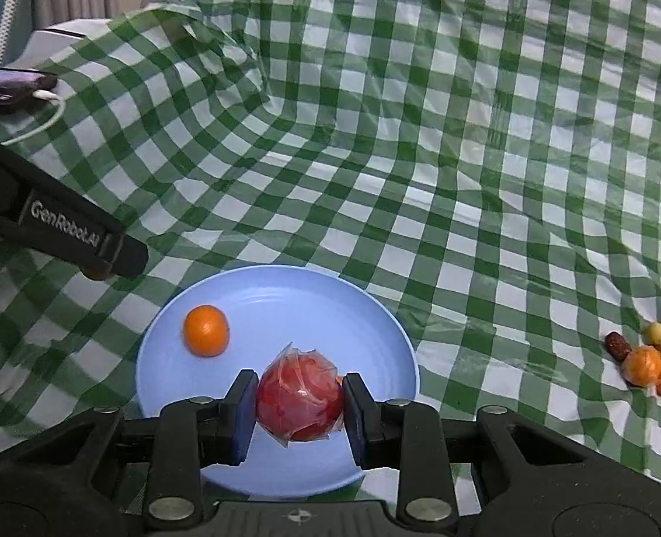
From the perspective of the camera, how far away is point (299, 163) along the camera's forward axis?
1.800 ft

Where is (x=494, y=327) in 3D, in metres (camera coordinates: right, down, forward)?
(0.149, 0.052, 0.370)

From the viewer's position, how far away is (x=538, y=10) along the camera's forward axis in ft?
1.583

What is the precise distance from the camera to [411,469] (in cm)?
7.0

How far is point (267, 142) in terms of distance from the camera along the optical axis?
0.579 meters

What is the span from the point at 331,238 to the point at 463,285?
0.470ft

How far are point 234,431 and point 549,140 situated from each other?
59.0 centimetres

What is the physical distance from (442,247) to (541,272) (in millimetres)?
117

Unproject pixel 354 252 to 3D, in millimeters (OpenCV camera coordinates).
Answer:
(24, -16, 442)

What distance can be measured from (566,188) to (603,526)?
57.8cm

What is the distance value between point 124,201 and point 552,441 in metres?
0.425

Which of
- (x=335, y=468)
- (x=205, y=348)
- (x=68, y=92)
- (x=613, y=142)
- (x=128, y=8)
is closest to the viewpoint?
(x=335, y=468)

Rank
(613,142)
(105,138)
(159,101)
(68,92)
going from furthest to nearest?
1. (613,142)
2. (159,101)
3. (105,138)
4. (68,92)

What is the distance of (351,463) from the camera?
0.263 m

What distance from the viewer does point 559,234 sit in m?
0.495

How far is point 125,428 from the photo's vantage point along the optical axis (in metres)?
0.085

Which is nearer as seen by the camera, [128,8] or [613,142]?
[613,142]

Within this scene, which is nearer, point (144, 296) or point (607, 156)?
point (144, 296)

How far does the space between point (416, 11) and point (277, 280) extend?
43.9cm

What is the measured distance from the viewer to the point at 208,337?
30.6 cm

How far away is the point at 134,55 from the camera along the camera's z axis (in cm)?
43.4

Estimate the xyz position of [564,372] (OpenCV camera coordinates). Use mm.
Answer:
(212, 91, 343)
